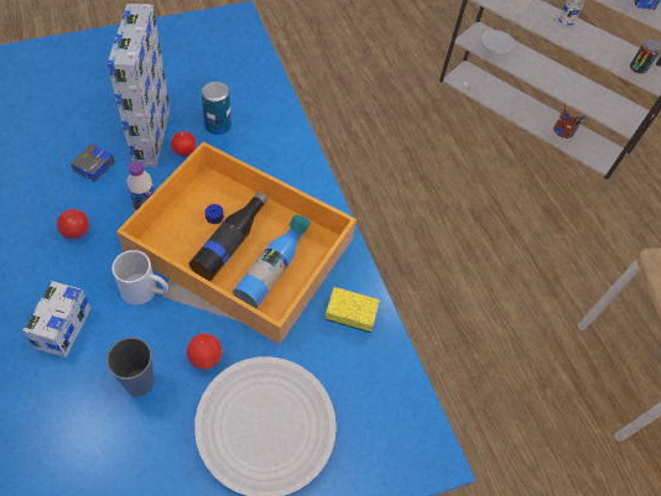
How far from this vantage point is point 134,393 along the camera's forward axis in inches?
45.48

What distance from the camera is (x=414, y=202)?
100.54 inches

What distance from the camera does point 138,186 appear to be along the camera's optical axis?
1304 mm

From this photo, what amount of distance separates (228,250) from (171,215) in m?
0.187

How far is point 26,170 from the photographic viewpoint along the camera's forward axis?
1.435 metres

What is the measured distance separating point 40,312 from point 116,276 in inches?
6.07

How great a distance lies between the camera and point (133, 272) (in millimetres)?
1297

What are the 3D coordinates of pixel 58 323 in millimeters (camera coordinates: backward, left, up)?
(-1148, 504, -141)

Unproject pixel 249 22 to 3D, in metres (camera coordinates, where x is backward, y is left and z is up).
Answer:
(-1.792, 0.233, 0.649)

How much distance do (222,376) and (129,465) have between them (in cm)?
22.1

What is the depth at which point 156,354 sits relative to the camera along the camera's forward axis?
4.000 feet

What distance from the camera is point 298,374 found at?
47.48 inches

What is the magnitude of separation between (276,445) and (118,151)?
79.6cm

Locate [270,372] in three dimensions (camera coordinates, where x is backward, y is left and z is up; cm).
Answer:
(-120.8, 11.4, -23.6)

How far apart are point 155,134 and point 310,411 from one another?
0.714 meters

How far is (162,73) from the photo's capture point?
1.461m

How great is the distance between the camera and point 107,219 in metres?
1.379
